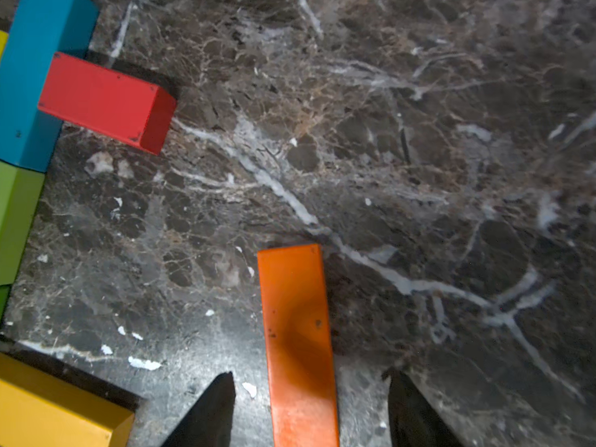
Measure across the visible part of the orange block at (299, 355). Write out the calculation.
Physical span ≈ 2.9 cm
Edges: (266, 358), (332, 353)
Apparent span = √((332 − 266)² + (358 − 353)²) = 66 px
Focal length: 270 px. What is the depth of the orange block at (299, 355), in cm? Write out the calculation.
Distance from the camera = focal length × physical span / apparent span = 270 × 2.9 / 66 = 11.9 cm
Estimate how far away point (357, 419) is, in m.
0.129
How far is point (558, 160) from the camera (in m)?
0.123
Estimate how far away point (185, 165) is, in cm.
14.2
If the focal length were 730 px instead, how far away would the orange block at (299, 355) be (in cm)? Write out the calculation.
Distance from the camera = focal length × physical span / apparent span = 730 × 2.9 / 66 = 32.1 cm
